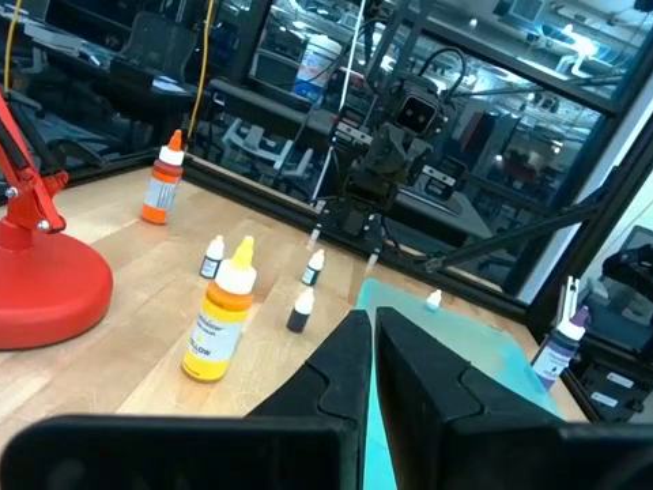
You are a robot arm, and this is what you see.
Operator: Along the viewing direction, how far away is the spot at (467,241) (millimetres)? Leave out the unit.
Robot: 1055
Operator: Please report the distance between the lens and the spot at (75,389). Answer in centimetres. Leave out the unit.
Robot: 28.0
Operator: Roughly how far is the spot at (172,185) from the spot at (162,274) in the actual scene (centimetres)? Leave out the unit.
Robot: 14.3
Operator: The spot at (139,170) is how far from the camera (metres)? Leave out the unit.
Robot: 0.709
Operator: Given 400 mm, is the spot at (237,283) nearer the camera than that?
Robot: yes
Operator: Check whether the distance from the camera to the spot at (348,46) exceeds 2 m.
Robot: no
